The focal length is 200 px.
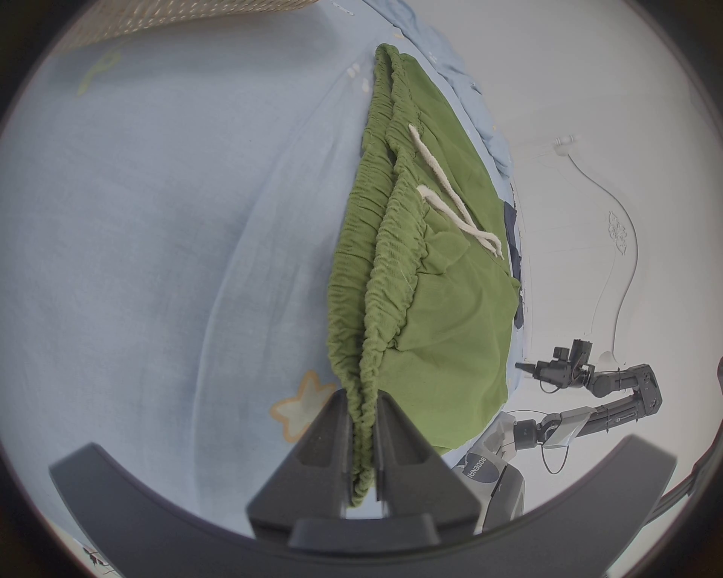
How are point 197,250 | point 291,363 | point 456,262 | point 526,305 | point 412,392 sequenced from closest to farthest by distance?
point 197,250 < point 291,363 < point 412,392 < point 456,262 < point 526,305

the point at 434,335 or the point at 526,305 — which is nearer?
the point at 434,335

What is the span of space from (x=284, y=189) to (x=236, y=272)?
0.043 m

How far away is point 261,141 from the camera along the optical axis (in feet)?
0.232

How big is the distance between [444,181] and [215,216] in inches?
6.41

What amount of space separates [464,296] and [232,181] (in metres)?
0.150

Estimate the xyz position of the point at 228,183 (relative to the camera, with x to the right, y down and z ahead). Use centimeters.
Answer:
(-5.3, -4.3, 6.3)

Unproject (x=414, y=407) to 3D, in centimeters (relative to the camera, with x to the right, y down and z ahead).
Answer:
(3.3, 7.4, 10.8)

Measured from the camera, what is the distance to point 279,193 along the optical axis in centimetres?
7.7

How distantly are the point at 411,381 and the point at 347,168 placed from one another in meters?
0.131

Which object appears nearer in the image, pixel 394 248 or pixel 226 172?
pixel 226 172

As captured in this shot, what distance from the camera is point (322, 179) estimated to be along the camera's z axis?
3.65 inches

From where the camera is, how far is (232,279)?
6.4cm

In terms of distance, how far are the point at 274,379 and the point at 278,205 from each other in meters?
0.074

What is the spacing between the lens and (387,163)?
110 mm

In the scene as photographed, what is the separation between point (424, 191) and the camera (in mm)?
121

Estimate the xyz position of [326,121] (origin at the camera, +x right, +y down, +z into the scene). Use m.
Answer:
(-0.021, -0.102, 0.095)

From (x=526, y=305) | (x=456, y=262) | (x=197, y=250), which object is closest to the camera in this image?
(x=197, y=250)

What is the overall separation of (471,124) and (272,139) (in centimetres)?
72.4

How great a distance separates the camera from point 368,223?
9.8 centimetres

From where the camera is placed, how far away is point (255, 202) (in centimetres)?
7.1

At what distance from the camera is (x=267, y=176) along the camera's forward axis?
0.241ft
